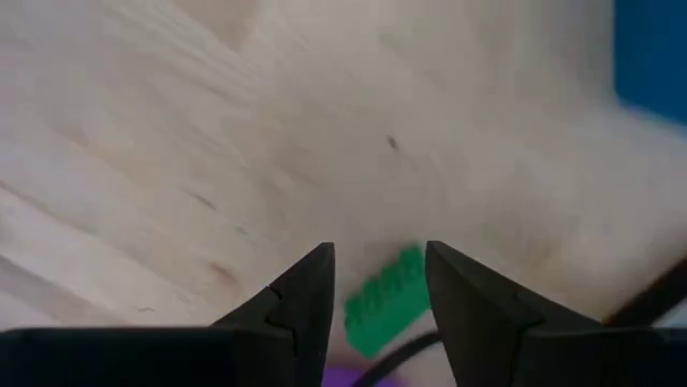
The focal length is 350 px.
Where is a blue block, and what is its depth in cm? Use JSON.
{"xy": [649, 19], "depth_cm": 14.4}
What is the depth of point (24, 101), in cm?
17.6
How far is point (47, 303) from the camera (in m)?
0.222
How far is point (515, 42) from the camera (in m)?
0.170
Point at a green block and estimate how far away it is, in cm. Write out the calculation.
Pixel: (390, 302)
Edge pixels: (370, 279), (409, 324)
Size in the image = sqrt((409 - 370)^2 + (324 - 279)^2) = 60 px
True size ≈ 3.5 cm
Distance = focal length * true size / size in the image = 350 * 3.5 / 60 = 20.4 cm
